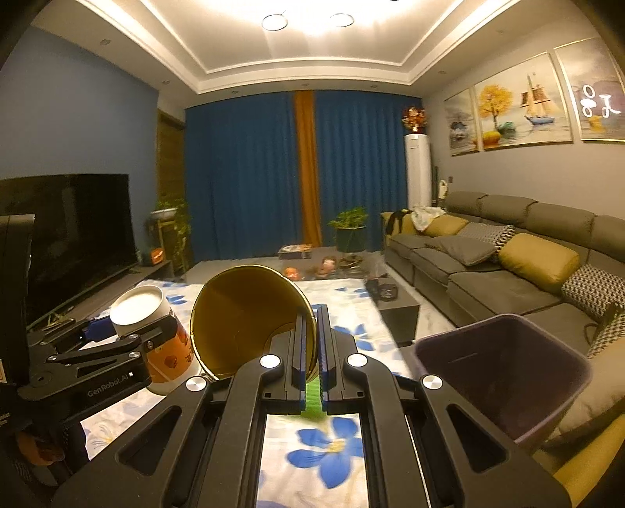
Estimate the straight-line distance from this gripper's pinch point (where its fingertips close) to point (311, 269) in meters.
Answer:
1.409

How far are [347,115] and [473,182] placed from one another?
6.508 ft

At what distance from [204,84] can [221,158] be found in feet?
3.848

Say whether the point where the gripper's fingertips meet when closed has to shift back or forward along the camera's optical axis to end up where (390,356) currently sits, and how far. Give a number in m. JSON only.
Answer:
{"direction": "forward", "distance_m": 0.239}

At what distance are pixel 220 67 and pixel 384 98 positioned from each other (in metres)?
2.412

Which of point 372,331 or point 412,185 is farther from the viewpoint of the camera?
point 412,185

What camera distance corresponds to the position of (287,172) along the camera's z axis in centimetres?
327.1

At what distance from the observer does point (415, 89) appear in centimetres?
267.9

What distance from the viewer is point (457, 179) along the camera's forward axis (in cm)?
259.5

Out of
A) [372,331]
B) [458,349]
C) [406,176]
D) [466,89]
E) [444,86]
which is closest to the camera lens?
[458,349]

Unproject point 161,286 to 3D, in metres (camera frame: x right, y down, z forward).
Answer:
(-0.522, 0.108, 0.724)

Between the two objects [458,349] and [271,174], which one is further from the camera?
[271,174]

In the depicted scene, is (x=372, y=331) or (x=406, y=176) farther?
(x=406, y=176)

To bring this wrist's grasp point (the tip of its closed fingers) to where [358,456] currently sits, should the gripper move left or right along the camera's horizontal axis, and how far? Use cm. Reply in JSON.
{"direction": "right", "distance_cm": 5.1}

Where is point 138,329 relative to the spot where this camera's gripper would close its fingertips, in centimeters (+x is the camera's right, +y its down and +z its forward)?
(-12.4, 1.6, 0.5)

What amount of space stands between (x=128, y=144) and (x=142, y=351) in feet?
8.781

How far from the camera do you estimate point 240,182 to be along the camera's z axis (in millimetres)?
3273

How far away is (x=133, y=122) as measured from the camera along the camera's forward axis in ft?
5.719

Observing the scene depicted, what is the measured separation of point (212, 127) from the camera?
3031 millimetres

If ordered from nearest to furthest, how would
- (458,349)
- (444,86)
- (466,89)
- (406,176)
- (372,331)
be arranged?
(458,349) < (372,331) < (466,89) < (444,86) < (406,176)

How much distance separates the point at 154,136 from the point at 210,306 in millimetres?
3129

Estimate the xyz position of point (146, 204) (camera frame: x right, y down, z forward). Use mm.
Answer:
(-1813, -565, 2184)

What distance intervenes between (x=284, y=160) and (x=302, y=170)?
1.005ft

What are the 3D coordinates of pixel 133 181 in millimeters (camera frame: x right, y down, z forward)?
(-1830, -763, 1923)

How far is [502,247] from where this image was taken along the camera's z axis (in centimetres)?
140.2

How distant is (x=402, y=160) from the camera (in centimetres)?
324.9

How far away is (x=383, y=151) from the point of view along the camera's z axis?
3214 mm
